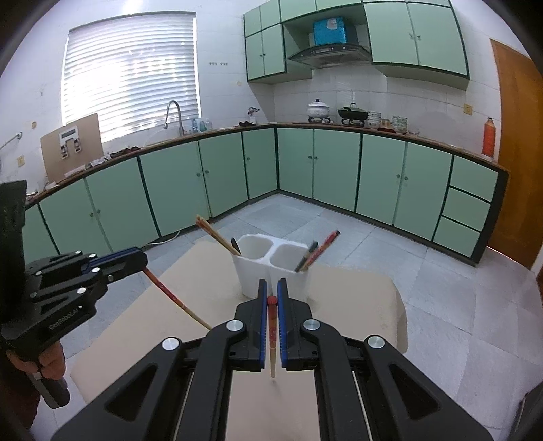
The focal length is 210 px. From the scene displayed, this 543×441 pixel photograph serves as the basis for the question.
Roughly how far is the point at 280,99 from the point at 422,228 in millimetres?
2305

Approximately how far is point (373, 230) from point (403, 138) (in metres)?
0.78

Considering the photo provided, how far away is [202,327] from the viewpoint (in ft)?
1.20

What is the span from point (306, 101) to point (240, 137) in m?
1.08

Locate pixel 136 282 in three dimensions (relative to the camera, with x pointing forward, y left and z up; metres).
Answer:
(1.164, 0.917, -0.348)

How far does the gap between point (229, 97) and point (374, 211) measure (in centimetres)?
197.8

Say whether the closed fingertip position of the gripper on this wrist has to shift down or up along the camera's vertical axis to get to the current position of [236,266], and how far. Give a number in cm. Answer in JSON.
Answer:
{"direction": "down", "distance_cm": 3.1}

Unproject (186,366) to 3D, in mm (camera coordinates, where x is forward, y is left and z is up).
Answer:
(61, 32, -51)

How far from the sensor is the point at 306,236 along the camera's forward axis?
1565mm

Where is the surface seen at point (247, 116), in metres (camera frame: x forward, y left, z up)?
(2.274, 0.296, 1.407)

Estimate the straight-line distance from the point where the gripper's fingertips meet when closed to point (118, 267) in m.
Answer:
0.12

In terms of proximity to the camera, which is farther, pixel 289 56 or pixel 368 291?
pixel 289 56

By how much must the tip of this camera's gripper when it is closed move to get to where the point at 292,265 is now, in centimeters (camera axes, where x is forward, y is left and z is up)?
(26.7, -3.9, -2.9)

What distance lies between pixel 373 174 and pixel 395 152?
0.899 ft

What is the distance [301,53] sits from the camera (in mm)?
1417

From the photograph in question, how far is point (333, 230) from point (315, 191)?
53.4cm

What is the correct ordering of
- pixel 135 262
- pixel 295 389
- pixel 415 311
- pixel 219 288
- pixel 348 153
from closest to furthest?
pixel 135 262 → pixel 295 389 → pixel 219 288 → pixel 415 311 → pixel 348 153

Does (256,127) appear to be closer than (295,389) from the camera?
No

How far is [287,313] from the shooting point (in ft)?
0.29

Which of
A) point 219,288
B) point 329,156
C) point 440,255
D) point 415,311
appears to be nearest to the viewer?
point 219,288

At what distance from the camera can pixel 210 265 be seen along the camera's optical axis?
537 millimetres

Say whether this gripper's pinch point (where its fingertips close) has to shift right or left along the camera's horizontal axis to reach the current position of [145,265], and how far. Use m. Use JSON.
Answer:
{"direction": "left", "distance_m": 0.112}

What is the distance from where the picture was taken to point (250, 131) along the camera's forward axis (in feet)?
5.90

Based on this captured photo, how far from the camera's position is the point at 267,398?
24.3 centimetres

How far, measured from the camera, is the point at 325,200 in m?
1.94

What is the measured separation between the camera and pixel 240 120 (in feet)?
7.31

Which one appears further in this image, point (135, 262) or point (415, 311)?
point (415, 311)
